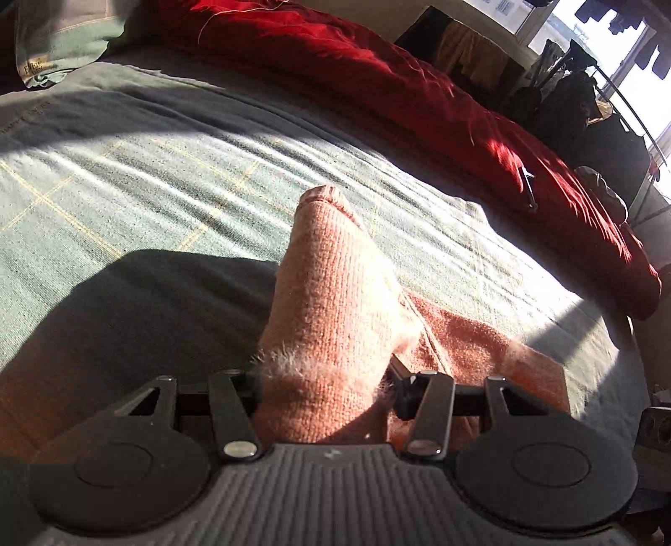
Prompt: Judging by depth only, is the spot at pixel (589, 284) nearer to the viewer than the spot at pixel (244, 177)?
Response: Nope

Prompt: Please report the distance between the lens and the spot at pixel (571, 287). (in m) No need to be exact. Just the number.
Response: 0.53

Prompt: What depth would a depth sensor at the camera report for the spot at pixel (599, 319), in m? No need to be exact. Just the number.
Response: 0.52

Prompt: Which is farther away in this picture, the spot at pixel (144, 81) or the spot at pixel (158, 474)?
Response: spot at pixel (144, 81)

